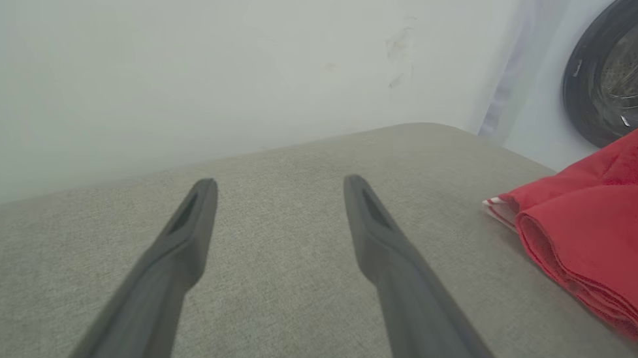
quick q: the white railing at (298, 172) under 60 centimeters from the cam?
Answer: no white railing in view
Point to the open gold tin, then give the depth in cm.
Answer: not in this picture
